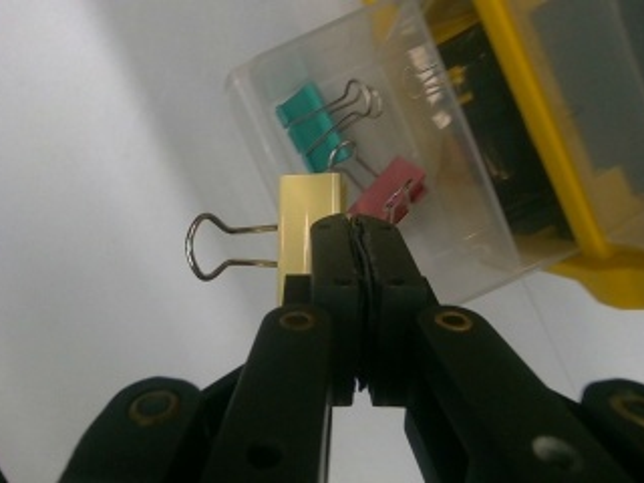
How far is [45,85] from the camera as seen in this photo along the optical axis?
0.820ft

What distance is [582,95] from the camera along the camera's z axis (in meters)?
0.139

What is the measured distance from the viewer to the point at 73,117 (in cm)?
25.3

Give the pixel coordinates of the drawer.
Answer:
[413, 162]

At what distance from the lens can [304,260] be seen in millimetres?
111

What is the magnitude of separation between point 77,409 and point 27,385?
34 millimetres

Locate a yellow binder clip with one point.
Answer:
[306, 230]

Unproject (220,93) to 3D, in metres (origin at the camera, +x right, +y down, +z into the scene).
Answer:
(-0.060, -0.088, 0.258)

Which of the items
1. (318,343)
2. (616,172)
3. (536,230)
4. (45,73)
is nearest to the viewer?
(318,343)

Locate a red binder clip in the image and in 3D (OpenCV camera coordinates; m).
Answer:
(389, 200), at (0.034, -0.021, 0.222)

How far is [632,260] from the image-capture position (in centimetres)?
14.2

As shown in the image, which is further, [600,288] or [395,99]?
[395,99]

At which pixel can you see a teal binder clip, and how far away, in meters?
(310, 121), 0.224 meters

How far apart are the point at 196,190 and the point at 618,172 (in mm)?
210

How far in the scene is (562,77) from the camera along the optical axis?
14.2 cm

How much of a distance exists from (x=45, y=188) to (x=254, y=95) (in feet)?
0.556

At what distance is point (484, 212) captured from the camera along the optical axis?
0.602ft

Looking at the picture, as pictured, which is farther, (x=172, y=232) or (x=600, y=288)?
(x=172, y=232)

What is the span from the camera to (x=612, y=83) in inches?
5.11

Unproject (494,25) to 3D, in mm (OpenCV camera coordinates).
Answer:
(60, -75, 152)

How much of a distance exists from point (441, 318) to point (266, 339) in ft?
0.099
